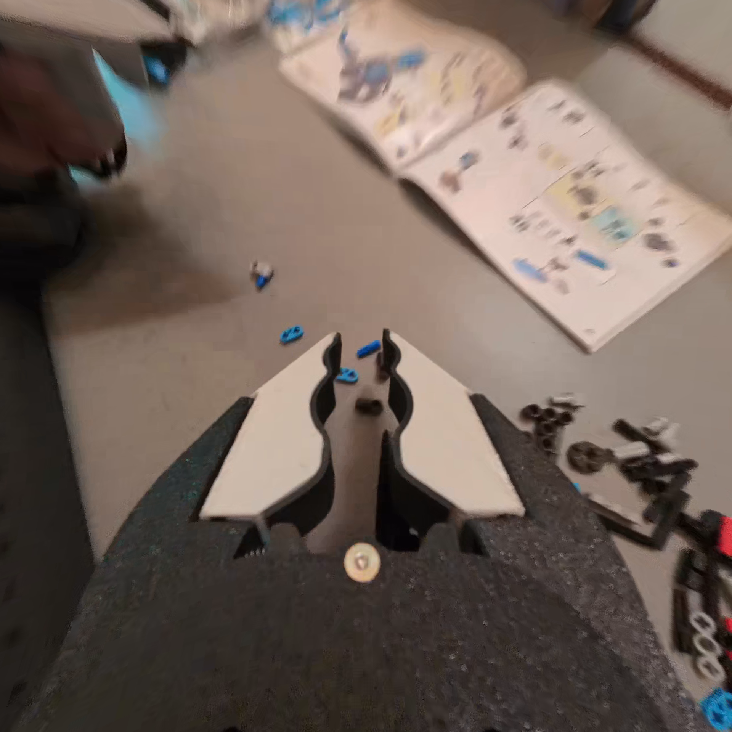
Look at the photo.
From the camera's point of view, is the spot at [131, 247] or the spot at [394, 425] farther away? Reply in plain English.
Answer: My answer is the spot at [131, 247].
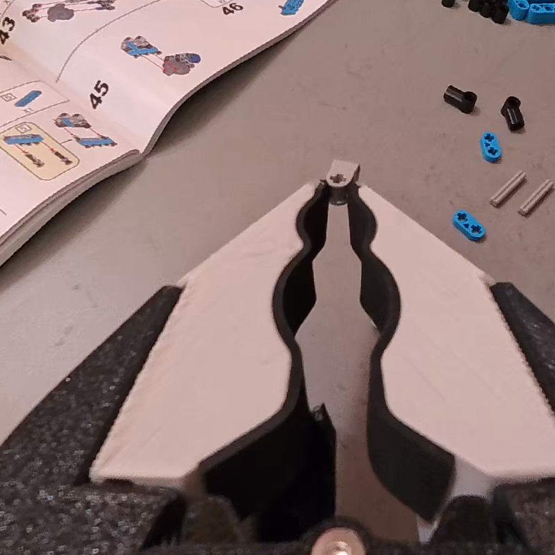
From the camera's point of view, is the spot at [4, 458] or the spot at [496, 80] farther away? Reply in plain English.
Answer: My answer is the spot at [496, 80].
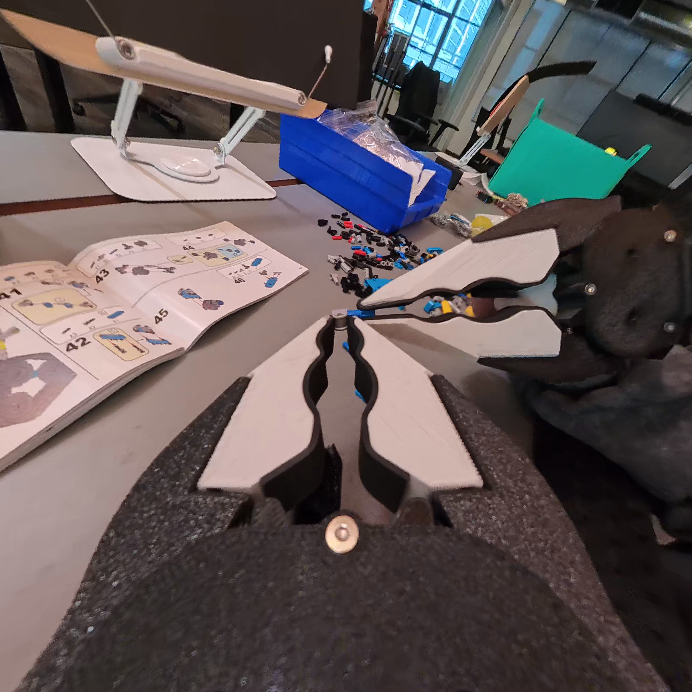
From the camera's point of view, is the spot at [674, 110] or the spot at [223, 398] farther away? Reply in plain English.
Answer: My answer is the spot at [674, 110].
